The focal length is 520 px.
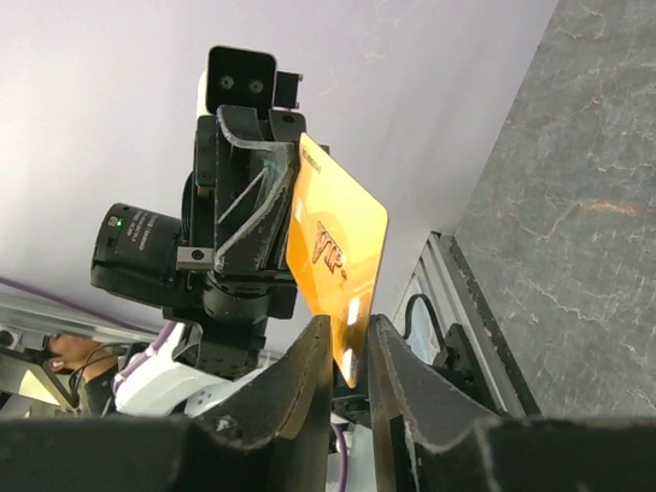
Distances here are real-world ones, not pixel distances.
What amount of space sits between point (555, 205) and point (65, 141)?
0.602 metres

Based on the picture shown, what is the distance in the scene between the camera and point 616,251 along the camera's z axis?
0.360m

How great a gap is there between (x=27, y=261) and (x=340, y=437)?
0.566 metres

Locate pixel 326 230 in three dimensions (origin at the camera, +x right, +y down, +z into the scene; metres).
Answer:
(0.000, -0.005, 0.167)

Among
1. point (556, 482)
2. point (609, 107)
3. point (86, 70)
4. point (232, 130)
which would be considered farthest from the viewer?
point (86, 70)

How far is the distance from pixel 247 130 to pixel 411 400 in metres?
0.221

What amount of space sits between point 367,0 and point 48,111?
1.379 ft

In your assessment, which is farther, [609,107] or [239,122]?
[609,107]

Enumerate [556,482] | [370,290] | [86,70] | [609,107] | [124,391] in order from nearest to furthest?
[556,482], [370,290], [609,107], [124,391], [86,70]

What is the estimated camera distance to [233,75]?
0.326 metres

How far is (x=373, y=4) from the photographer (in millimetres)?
620

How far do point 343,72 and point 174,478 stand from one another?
666mm

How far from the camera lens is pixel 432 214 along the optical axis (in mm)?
752

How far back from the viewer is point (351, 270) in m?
0.144

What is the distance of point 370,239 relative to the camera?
13.4cm

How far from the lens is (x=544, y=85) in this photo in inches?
21.10

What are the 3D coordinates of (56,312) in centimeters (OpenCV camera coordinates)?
(-41.1, 10.2, 80.5)

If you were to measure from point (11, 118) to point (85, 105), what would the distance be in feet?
0.322

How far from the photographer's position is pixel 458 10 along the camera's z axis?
62.1 centimetres

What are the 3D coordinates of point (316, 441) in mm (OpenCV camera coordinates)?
(-2, 33, 86)

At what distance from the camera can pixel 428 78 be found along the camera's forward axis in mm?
660

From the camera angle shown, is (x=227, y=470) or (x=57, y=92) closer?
(x=227, y=470)

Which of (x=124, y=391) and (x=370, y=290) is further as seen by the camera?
(x=124, y=391)
